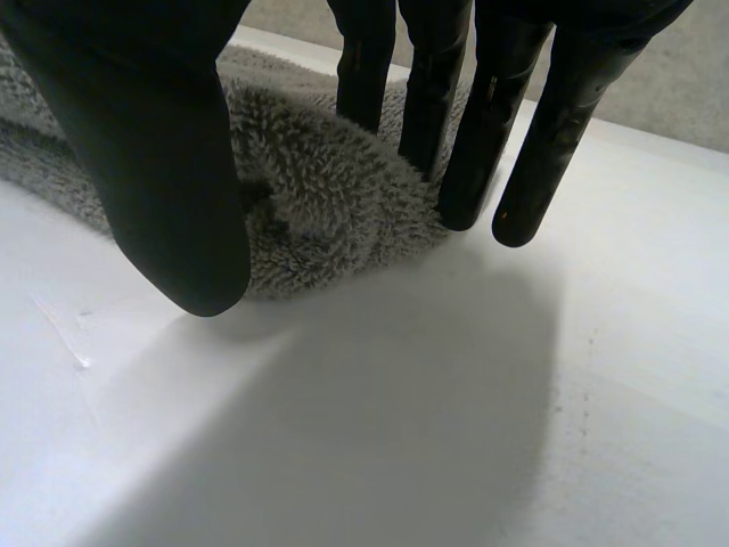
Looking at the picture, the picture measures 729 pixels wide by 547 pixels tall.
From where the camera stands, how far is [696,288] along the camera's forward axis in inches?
7.67

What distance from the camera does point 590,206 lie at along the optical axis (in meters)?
0.261

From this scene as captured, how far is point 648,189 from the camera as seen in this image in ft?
1.044

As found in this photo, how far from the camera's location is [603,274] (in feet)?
0.620

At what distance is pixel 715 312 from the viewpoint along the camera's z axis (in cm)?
18.5

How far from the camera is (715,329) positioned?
175 mm

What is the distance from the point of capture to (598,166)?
0.346 m

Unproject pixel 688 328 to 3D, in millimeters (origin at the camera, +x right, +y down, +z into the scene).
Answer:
(126, 23, 170)

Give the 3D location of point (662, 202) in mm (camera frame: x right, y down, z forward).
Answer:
(203, -45, 299)

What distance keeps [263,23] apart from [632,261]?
0.703m

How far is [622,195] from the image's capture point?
0.968 feet

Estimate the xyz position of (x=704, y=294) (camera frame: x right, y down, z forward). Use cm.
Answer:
(15.0, 1.1, 19.4)

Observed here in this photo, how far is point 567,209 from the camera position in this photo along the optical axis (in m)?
0.248
